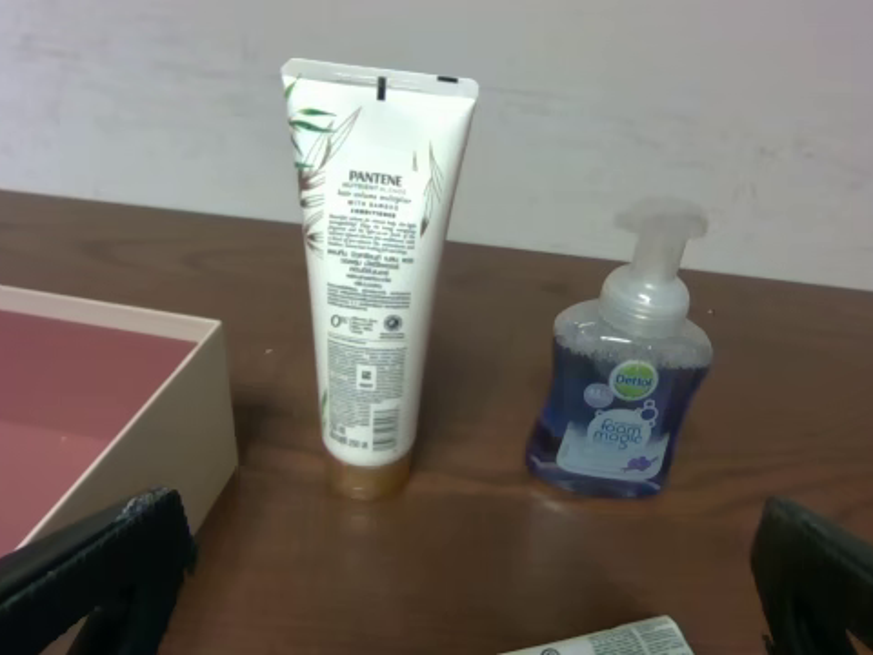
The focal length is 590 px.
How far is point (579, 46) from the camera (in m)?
0.509
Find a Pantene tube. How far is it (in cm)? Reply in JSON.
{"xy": [381, 120], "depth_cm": 22.9}
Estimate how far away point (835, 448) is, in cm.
39.4
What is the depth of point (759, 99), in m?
0.526
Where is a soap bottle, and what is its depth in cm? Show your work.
Position in the image: (632, 348)
Edges: (554, 330), (707, 364)
Apparent size = √((707 − 554)² + (364 − 330)²) = 157 px
Physical size ≈ 7.5 cm
Distance from the camera = focal length × physical size ÷ apparent size = 590 × 7.5 ÷ 157 = 28.2 cm
